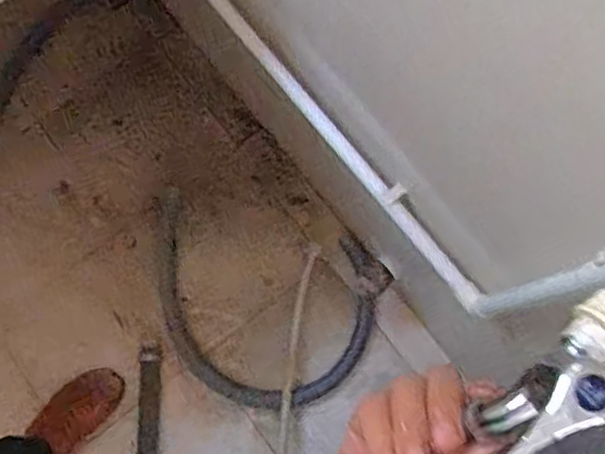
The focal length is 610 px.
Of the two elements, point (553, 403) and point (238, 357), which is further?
point (238, 357)

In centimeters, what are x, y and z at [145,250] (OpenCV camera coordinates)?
(-32.0, 4.7, 122.5)

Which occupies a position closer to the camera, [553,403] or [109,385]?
[553,403]

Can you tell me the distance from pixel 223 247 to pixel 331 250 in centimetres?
22.3

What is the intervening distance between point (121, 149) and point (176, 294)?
1.062 ft

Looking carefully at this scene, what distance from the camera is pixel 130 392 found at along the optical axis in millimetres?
1127

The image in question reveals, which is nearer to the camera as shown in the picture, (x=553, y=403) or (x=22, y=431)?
(x=553, y=403)

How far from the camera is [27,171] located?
1236 millimetres

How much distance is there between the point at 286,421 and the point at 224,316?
22.8 centimetres

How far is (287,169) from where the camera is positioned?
3.951 feet

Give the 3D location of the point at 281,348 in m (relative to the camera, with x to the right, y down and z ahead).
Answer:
(-0.039, 0.227, 1.136)

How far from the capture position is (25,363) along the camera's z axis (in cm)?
114.4

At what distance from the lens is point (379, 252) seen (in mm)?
1092

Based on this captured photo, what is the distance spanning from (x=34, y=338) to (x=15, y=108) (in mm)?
460

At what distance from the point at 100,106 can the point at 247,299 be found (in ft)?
1.620

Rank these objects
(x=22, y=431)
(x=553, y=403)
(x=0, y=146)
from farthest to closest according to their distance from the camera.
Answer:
(x=0, y=146) > (x=22, y=431) > (x=553, y=403)

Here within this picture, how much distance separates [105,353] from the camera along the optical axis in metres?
1.150

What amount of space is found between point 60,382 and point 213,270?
35.1 centimetres

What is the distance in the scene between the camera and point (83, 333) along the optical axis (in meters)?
1.170

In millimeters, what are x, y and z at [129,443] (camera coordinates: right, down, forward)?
(-321, 403, 1120)

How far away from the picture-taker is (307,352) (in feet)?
3.674

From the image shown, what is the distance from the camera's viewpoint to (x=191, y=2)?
1139 mm

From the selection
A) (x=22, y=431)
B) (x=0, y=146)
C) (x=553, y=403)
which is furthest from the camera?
(x=0, y=146)
